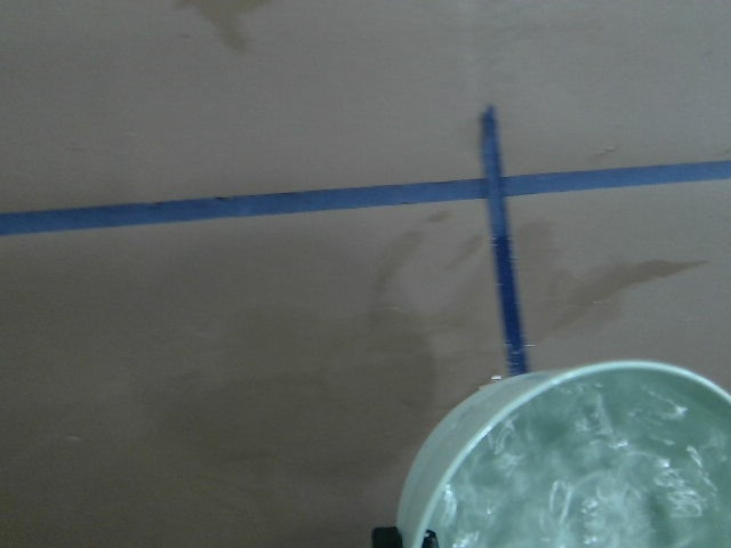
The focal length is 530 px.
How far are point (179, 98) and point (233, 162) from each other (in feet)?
0.122

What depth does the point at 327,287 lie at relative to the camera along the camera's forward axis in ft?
0.834

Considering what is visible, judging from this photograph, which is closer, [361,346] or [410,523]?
[410,523]

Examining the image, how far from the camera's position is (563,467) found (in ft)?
0.615

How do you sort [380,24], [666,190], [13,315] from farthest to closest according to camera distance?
[666,190] > [380,24] > [13,315]

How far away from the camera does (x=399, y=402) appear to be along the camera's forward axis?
0.847 ft

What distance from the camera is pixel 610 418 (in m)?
0.186

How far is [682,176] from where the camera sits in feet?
0.938

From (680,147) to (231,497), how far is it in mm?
291

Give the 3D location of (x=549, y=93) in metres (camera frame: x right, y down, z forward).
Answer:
(0.095, -0.095, 0.274)

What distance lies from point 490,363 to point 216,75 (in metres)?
0.191

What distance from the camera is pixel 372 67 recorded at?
0.258 m

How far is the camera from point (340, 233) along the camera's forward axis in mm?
256

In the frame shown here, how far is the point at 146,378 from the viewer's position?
0.240 m

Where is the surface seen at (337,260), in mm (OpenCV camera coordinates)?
(-14, -8, 255)

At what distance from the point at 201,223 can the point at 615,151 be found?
0.702 ft

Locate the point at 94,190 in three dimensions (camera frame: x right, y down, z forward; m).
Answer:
(-0.122, -0.039, 0.238)

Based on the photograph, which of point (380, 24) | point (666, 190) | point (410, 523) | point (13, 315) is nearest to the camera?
point (410, 523)

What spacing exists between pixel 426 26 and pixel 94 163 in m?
0.171

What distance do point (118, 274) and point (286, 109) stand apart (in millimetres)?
108

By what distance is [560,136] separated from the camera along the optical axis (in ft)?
0.901

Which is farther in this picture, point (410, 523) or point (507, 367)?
point (507, 367)
